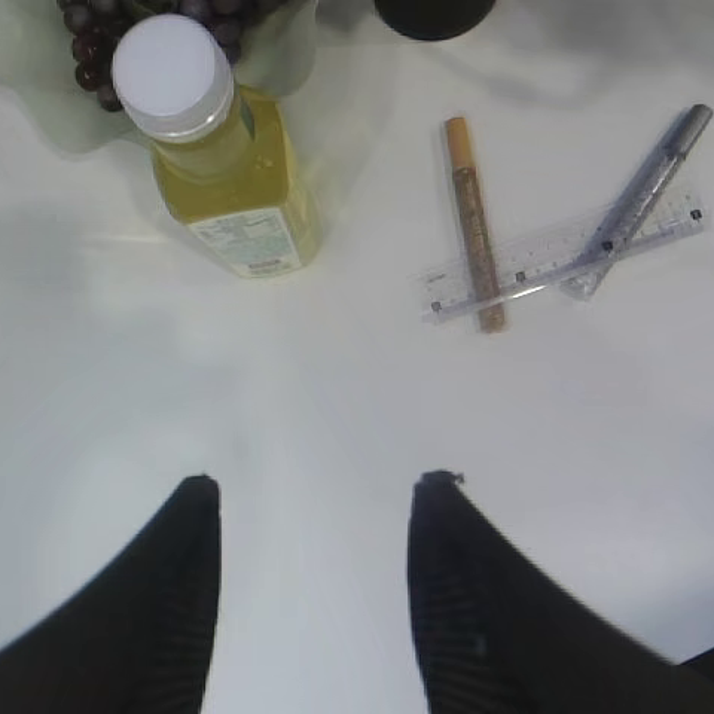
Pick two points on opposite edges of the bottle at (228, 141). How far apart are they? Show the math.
Actual size ≈ 5.9 cm
Edge pixels: (155, 173), (282, 118)
Apparent size = √((282 − 155)² + (173 − 118)²) = 138 px
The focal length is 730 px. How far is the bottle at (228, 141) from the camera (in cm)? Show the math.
Distance from the camera = focal length × actual size ÷ apparent size = 730 × 5.9 ÷ 138 = 31.2 cm
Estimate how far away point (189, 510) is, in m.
0.10
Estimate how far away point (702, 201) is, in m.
0.42
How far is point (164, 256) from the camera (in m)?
0.46
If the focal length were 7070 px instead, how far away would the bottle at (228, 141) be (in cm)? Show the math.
Distance from the camera = focal length × actual size ÷ apparent size = 7070 × 5.9 ÷ 138 = 302.3 cm
